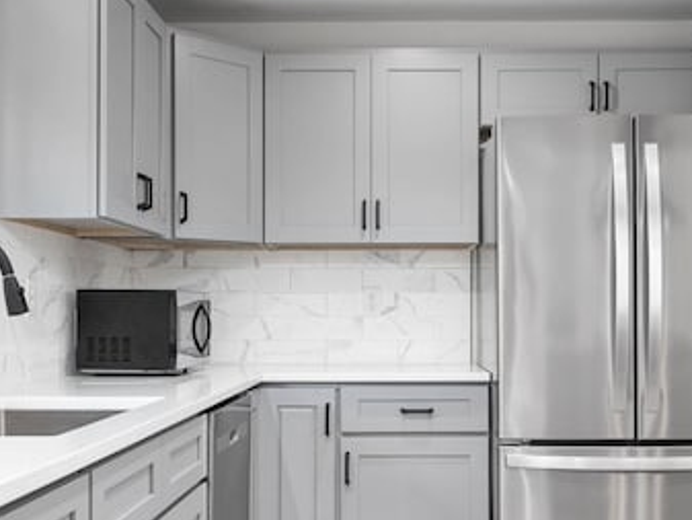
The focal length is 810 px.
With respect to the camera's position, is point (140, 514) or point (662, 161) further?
point (662, 161)

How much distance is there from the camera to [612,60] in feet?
11.2

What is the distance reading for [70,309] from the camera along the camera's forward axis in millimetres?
3126

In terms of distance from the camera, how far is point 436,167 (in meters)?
3.45

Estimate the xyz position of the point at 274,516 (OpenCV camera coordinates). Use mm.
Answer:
(-272, 976, 3057)

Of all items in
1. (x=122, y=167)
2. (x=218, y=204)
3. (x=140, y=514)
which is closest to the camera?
(x=140, y=514)

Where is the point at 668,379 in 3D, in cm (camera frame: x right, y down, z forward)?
(113, 42, 277)

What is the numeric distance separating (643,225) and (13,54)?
2.12 meters

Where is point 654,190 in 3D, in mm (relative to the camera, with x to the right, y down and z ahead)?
(1071, -242, 2795)

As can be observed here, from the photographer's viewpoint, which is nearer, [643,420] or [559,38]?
[643,420]

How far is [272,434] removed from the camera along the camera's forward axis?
3077mm

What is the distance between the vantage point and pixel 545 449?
9.17 ft

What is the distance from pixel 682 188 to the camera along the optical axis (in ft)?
9.26

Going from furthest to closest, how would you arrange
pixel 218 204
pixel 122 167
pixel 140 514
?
pixel 218 204 > pixel 122 167 > pixel 140 514

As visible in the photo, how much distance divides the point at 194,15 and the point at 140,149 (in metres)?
1.14

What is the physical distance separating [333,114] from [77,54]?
1181mm

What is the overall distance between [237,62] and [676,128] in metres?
1.75

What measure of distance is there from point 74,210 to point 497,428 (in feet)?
5.24

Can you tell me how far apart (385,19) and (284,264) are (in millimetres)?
1208

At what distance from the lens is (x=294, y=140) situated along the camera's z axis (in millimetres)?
3492

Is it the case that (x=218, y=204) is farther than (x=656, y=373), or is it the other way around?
(x=218, y=204)

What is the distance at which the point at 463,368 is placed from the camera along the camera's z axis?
11.2 feet

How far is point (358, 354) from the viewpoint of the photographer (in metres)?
3.75
